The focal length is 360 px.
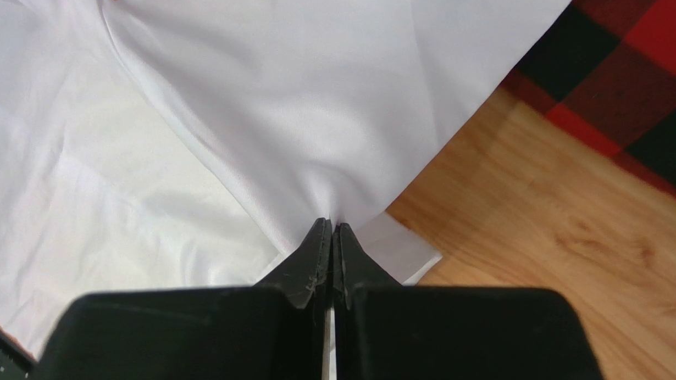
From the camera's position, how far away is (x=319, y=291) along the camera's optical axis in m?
0.079

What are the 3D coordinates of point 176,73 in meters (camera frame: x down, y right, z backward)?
(-0.081, -0.113, -0.246)

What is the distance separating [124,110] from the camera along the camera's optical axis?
0.929 ft

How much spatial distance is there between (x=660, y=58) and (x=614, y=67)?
0.67 inches

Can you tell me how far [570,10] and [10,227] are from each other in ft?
1.634

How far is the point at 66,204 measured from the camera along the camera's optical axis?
1.066 ft

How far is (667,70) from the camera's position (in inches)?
6.52

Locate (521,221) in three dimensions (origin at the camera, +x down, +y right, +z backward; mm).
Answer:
(20, 115, -223)

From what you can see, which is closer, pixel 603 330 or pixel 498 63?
pixel 498 63

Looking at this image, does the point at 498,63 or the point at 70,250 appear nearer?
the point at 498,63

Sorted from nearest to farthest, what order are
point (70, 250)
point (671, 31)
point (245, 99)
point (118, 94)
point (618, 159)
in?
point (671, 31)
point (618, 159)
point (245, 99)
point (118, 94)
point (70, 250)

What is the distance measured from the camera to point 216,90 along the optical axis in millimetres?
241

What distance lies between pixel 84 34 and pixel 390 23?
0.793 feet

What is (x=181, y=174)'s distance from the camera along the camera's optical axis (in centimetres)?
28.4

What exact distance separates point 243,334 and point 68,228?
1.275 ft

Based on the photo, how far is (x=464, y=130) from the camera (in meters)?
0.221

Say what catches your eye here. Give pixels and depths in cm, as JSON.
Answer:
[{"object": "checked shirt", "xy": [623, 60], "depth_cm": 17.2}]

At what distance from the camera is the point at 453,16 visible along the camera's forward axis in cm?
19.2
